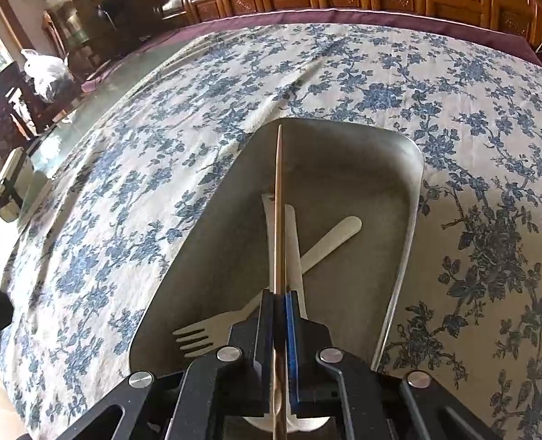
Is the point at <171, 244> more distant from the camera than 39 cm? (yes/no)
No
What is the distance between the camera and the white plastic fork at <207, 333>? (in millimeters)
169 mm
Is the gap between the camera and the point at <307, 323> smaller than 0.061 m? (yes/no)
No
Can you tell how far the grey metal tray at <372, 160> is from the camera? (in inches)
7.7 in
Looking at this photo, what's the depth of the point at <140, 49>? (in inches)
46.0 in
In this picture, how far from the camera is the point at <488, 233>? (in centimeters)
16.8 cm
